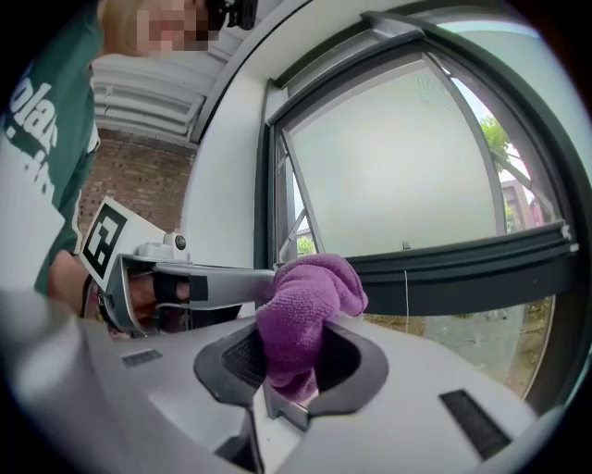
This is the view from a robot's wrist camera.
How far away does the surface at [376, 168] sit from the point where this was shot in mm?
=> 450 mm
Distance of the surface at [339, 237] from the lens in mm?
=> 602 mm
Of the surface at [200, 214] and the surface at [288, 130], which sits deeper in the scene?
=> the surface at [288, 130]
Which has the larger depth value, the surface at [347, 160] or the surface at [298, 156]?
=> the surface at [298, 156]
What distance separates the surface at [298, 156] from the surface at [311, 219] in mm?
=> 343 mm
Camera distance of the surface at [311, 219] in mm?
=> 667 mm
